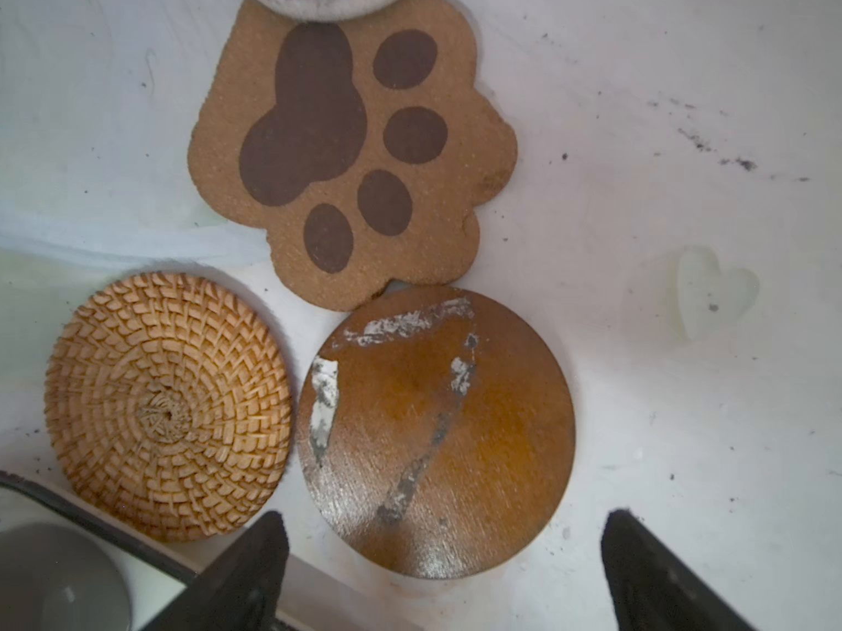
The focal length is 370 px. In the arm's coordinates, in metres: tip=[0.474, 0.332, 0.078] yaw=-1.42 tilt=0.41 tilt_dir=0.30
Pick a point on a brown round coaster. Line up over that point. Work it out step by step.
Brown round coaster: pixel (438, 428)
Where the gripper would land: (448, 451)
Gap right in the picture ≈ -0.004 m
Gap up in the picture ≈ 0.009 m
Picture right, in the arm's axes = (cos(yaw), sin(yaw)) = (cos(-1.42), sin(-1.42)) = (0.150, -0.989)
Picture up, in the arm's axes = (-sin(yaw), cos(yaw)) = (0.989, 0.150)
Move = gap right × picture right + gap up × picture up = -0.004 × (0.150, -0.989) + 0.009 × (0.989, 0.150) = (0.008, 0.005) m
New position = tip + move = (0.474, 0.332) + (0.008, 0.005) = (0.482, 0.337) m
Length of the move = √(0.008² + 0.005²) = 0.009 m
Already lined up (within 0.02 m)? 0.009 < 0.02, so yes
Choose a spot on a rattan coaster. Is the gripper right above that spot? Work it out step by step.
Rattan coaster: pixel (167, 391)
Where the gripper would land: (448, 451)
Gap right in the picture ≈ -0.116 m
Gap up in the picture ≈ 0.020 m
Picture right, in the arm's axes = (cos(yaw), sin(yaw)) = (cos(-1.42), sin(-1.42)) = (0.150, -0.989)
Picture up, in the arm's axes = (-sin(yaw), cos(yaw)) = (0.989, 0.150)
Move = gap right × picture right + gap up × picture up = -0.116 × (0.150, -0.989) + 0.020 × (0.989, 0.150) = (0.002, 0.118) m
New position = tip + move = (0.474, 0.332) + (0.002, 0.118) = (0.476, 0.450) m
Length of the move = √(0.002² + 0.118²) = 0.118 m
Lined up (within 0.02 m)? 0.118 ≥ 0.02, so no
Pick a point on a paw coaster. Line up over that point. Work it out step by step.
Paw coaster: pixel (350, 151)
Where the gripper would land: (448, 451)
Gap right in the picture ≈ -0.037 m
Gap up in the picture ≈ 0.108 m
Picture right, in the arm's axes = (cos(yaw), sin(yaw)) = (cos(-1.42), sin(-1.42)) = (0.150, -0.989)
Picture up, in the arm's axes = (-sin(yaw), cos(yaw)) = (0.989, 0.150)
Move = gap right × picture right + gap up × picture up = -0.037 × (0.150, -0.989) + 0.108 × (0.989, 0.150) = (0.101, 0.053) m
New position = tip + move = (0.474, 0.332) + (0.101, 0.053) = (0.575, 0.385) m
Length of the move = √(0.101² + 0.053²) = 0.114 m
Already lined up (within 0.02 m)? 0.114 ≥ 0.02, so no
